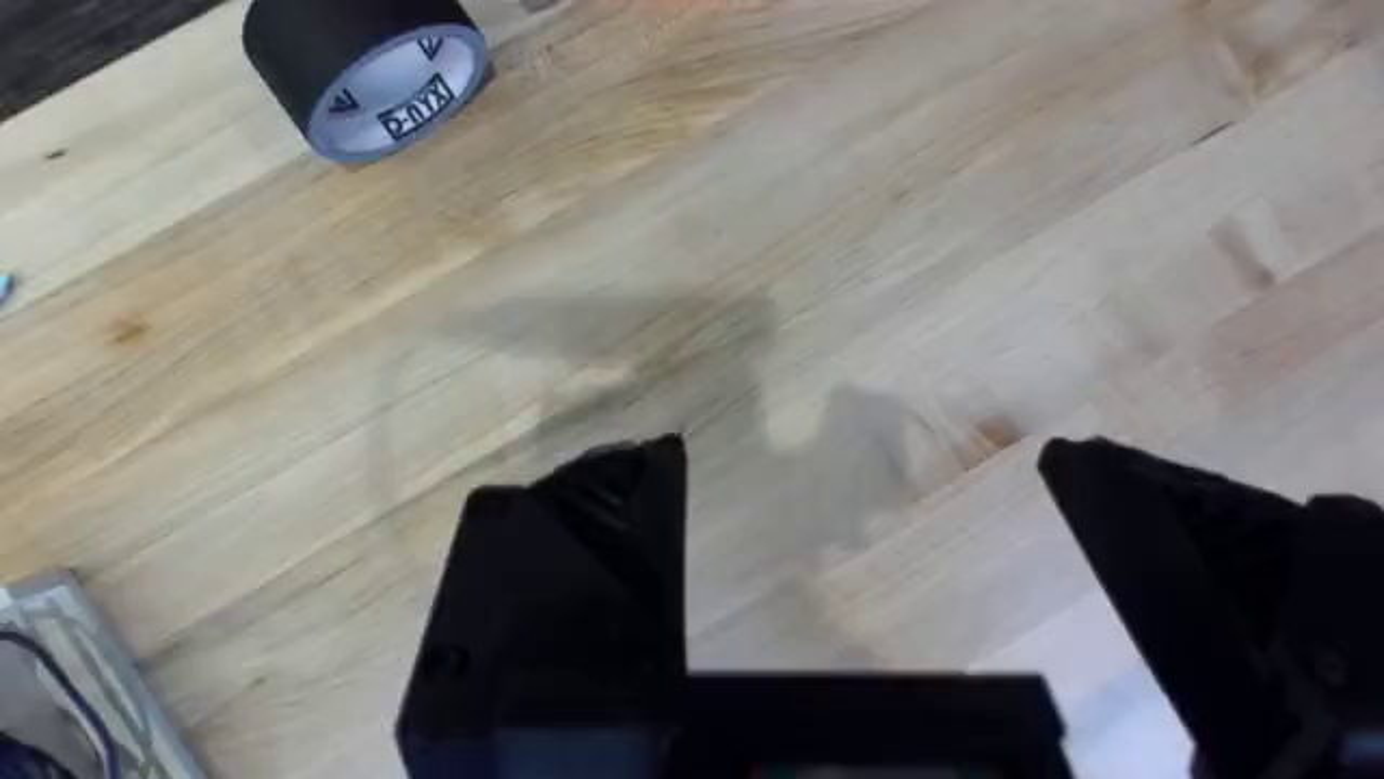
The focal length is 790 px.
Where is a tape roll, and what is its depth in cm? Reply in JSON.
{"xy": [314, 46], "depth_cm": 32.0}
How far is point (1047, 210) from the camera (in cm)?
42.6
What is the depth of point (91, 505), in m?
0.400
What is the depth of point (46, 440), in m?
0.399
